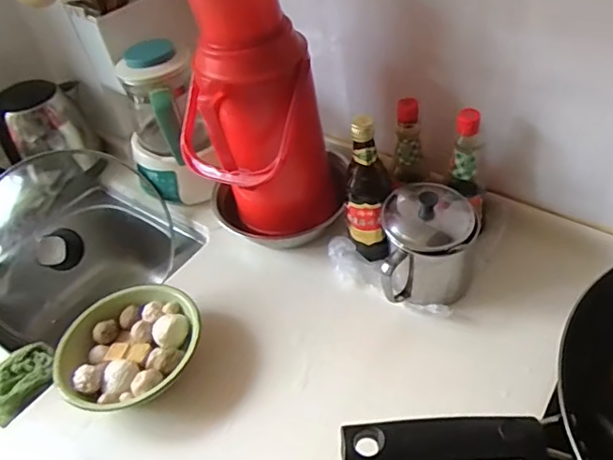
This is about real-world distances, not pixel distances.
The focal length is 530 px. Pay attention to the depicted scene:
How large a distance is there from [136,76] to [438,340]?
2.029 feet

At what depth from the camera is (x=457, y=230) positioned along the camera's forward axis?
66.5 centimetres

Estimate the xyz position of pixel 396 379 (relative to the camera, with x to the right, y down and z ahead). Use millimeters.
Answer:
(113, 185, 668)

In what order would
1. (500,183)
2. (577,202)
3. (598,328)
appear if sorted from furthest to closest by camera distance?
(500,183), (577,202), (598,328)

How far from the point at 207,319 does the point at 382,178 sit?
29.9cm

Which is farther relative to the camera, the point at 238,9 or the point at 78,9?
the point at 78,9

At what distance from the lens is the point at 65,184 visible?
106.1cm

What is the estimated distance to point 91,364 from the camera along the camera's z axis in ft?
2.427

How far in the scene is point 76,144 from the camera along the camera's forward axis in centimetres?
104.7

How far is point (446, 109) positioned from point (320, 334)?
0.383 metres

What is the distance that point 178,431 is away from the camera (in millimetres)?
676

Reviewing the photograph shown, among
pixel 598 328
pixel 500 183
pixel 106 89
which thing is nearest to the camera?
pixel 598 328

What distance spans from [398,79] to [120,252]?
0.606 metres

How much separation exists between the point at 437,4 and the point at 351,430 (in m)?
0.571

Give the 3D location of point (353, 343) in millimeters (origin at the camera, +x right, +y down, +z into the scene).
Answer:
(64, 149, 714)

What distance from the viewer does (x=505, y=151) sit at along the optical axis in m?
0.777

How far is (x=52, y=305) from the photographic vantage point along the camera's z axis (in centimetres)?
108.1

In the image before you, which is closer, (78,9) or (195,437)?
(195,437)

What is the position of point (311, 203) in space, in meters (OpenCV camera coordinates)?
(0.010, -0.042, 0.832)

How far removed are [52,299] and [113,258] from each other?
5.59 inches

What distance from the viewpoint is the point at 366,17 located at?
2.473 ft

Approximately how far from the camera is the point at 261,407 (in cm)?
68.7

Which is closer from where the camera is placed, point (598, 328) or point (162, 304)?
point (598, 328)
